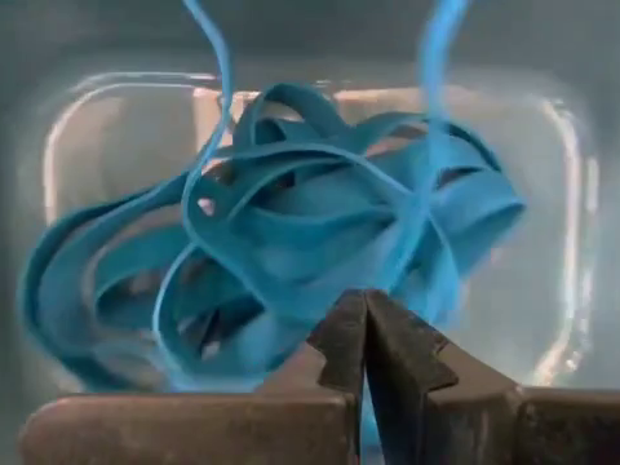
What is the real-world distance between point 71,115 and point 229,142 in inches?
2.32

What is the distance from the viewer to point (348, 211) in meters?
0.160

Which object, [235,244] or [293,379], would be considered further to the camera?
[235,244]

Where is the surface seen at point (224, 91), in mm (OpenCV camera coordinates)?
(-34, -56, 168)

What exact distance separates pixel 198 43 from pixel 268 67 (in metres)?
0.028

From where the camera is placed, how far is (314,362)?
0.066 meters

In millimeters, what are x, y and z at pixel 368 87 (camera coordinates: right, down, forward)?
(25, -61, 177)

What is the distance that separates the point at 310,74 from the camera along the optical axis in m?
0.173

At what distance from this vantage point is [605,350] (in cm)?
18.0

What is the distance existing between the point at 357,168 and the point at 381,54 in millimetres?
51

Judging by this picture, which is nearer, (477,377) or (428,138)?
(477,377)

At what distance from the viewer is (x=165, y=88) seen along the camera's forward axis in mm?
165

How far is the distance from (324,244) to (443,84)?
0.088 m

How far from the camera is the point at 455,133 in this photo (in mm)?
177

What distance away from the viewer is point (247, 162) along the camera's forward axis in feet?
0.538

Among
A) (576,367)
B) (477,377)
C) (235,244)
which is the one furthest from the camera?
(576,367)

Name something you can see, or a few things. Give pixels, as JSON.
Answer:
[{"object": "thin blue rubber band", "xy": [430, 116]}]

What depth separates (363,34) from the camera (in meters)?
0.171
